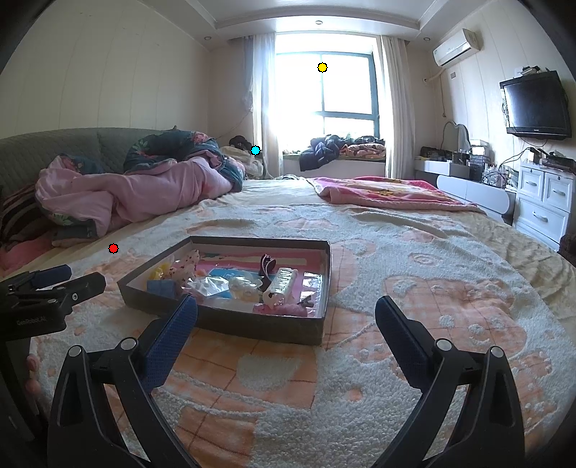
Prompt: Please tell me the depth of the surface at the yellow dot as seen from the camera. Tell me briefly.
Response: I'd say 2.80 m.

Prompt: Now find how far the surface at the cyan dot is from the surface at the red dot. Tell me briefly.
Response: roughly 2.40 m

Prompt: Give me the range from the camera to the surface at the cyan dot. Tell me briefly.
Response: I'd say 2.62 m.

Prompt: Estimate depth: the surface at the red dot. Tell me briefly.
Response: It's 0.50 m away.

